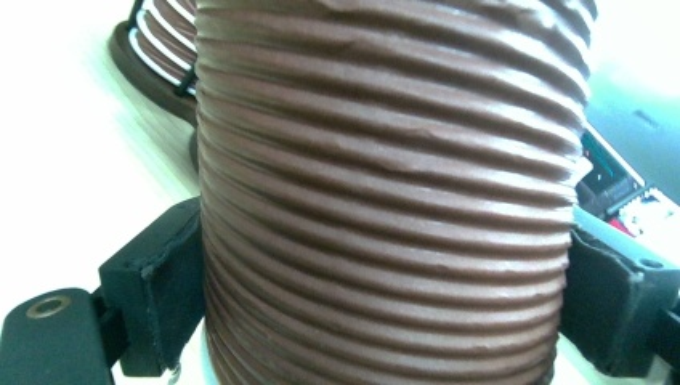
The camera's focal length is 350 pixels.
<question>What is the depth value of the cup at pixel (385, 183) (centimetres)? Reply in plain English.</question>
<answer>About 4.4cm.</answer>
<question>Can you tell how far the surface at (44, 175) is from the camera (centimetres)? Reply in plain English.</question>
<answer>14.4cm from the camera.</answer>
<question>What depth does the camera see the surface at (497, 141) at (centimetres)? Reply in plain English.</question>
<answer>Estimated at 4.6cm.</answer>
